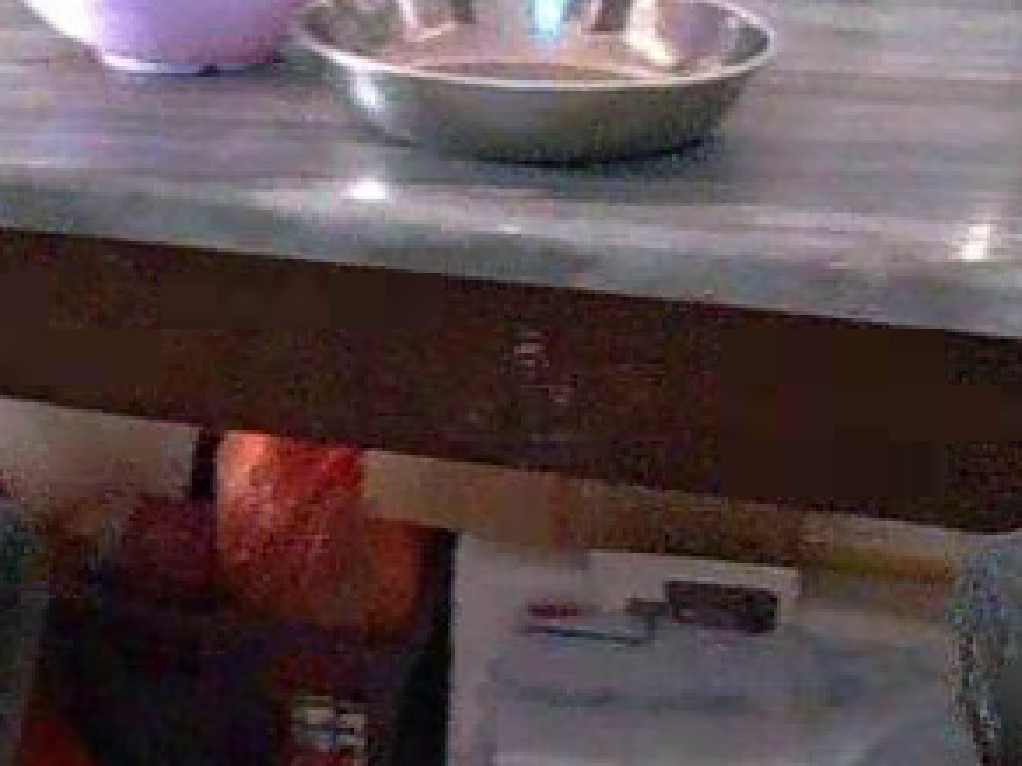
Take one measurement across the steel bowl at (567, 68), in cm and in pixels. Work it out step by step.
Actual span ≈ 12.5 cm
Edges: (330, 68), (757, 68)
Span in the image = 757 − 330 = 427 px
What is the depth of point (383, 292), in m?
0.406
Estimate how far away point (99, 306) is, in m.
0.438
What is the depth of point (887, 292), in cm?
36.4
